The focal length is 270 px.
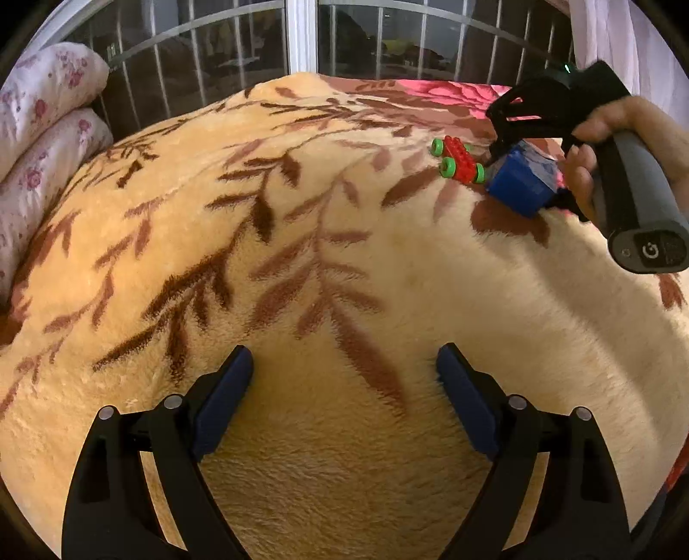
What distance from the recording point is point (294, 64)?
375 millimetres

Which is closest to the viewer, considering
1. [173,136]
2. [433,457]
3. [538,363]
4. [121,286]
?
[433,457]

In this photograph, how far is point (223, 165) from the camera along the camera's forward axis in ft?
0.71

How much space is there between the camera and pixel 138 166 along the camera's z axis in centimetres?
23.8

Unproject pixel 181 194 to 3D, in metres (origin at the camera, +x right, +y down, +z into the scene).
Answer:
(-0.142, -0.074, 0.188)

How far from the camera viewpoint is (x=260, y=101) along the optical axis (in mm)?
353

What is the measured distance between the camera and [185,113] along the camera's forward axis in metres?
0.49

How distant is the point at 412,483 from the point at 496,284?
0.416ft

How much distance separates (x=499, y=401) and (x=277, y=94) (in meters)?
0.50

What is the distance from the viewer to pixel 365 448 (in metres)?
0.08

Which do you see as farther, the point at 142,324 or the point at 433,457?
the point at 142,324

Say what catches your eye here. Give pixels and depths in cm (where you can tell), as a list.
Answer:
- beige blanket [344, 258]: 15.9 cm
- barred window [301, 34]

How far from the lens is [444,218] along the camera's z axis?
0.19 metres

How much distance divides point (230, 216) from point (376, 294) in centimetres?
11.5

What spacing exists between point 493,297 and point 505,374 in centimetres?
5.6

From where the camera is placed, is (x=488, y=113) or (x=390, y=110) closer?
(x=488, y=113)

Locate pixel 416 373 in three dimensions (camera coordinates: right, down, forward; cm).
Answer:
(2.8, 3.8, 10.2)

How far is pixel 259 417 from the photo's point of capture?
9.0 cm
